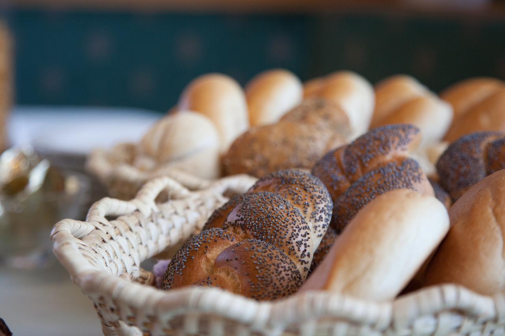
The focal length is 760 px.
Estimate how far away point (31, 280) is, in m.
0.761
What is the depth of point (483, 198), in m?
0.546
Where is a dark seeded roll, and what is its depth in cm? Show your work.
Location: (272, 226)
Edges: (234, 206), (313, 249)
Apparent size = sqrt((313 - 234)^2 + (249 - 206)^2) = 90 px
Actual size: about 6.8 cm
Distance = focal length * actual size / apparent size = 760 * 6.8 / 90 = 57.4 cm
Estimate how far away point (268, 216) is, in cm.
57.3
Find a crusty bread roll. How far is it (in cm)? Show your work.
Location: (382, 246)
Edges: (300, 291), (441, 203)
Apparent size = sqrt((441 - 300)^2 + (291 - 203)^2) = 166 px
Actual size: about 11.0 cm
Distance = focal length * actual size / apparent size = 760 * 11.0 / 166 = 50.4 cm
